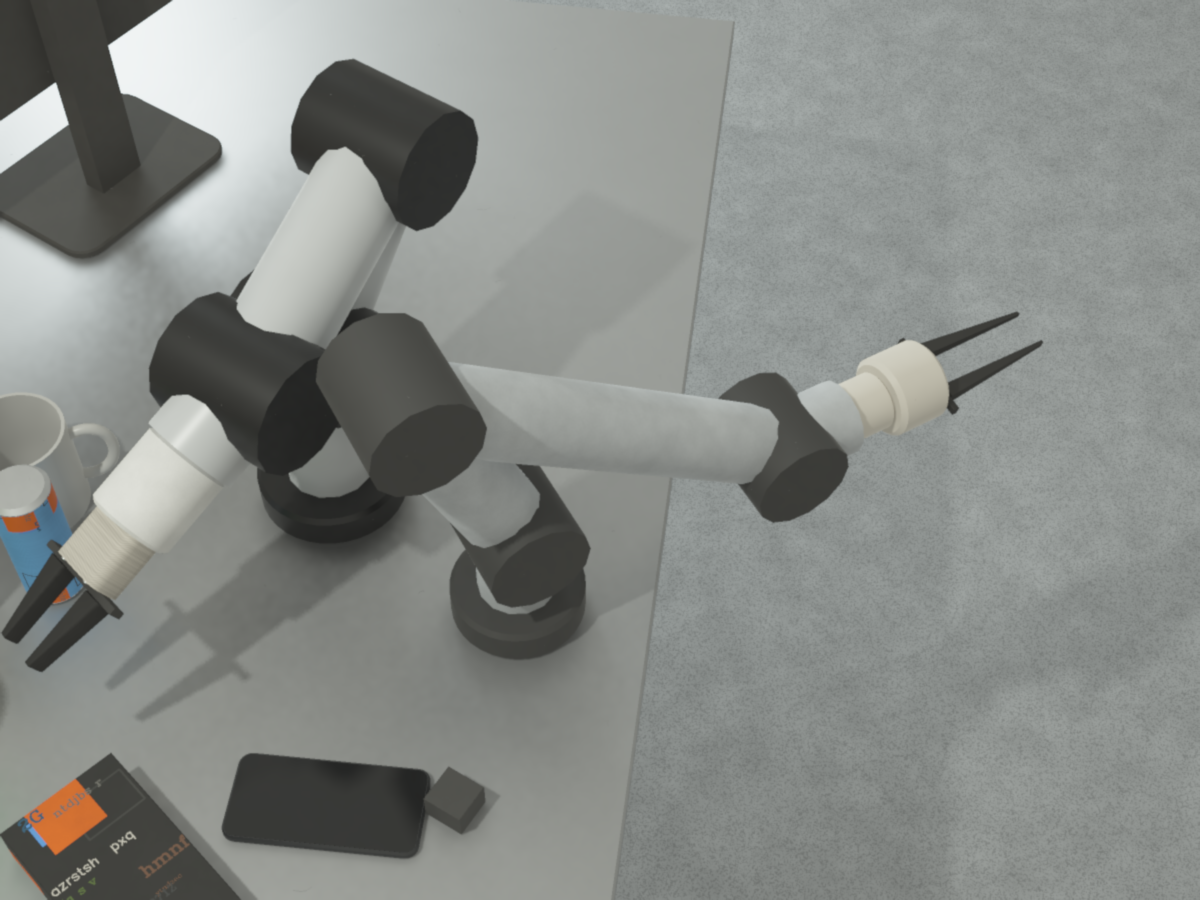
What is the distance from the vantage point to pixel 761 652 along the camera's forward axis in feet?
7.61

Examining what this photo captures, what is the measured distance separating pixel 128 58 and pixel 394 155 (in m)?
0.79

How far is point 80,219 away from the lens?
169.4 centimetres

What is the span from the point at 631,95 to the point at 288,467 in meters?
0.79

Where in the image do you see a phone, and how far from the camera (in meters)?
(327,805), 1.279 meters

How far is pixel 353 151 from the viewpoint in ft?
4.11

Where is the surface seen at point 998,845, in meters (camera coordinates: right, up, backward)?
(0.523, -0.519, -2.136)

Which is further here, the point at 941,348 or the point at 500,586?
the point at 941,348

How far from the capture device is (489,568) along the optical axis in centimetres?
127.6

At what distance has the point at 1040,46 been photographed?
3.21 metres

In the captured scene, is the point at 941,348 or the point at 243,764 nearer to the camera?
the point at 243,764

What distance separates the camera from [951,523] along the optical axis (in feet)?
8.10

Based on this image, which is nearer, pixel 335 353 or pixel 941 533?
pixel 335 353

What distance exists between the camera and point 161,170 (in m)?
1.74

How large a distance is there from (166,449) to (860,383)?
1.946 feet

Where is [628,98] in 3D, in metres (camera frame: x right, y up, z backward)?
(0.032, 0.398, -1.844)

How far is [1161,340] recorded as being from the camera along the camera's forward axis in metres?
2.71

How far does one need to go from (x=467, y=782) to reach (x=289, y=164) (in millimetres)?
789
